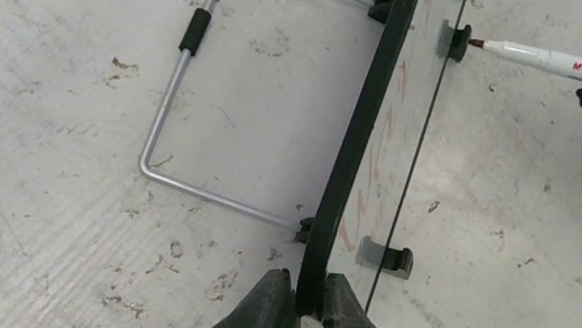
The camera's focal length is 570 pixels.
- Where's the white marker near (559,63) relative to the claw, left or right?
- Right.
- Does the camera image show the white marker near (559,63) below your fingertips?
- No.
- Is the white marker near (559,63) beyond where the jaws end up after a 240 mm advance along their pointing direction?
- No.
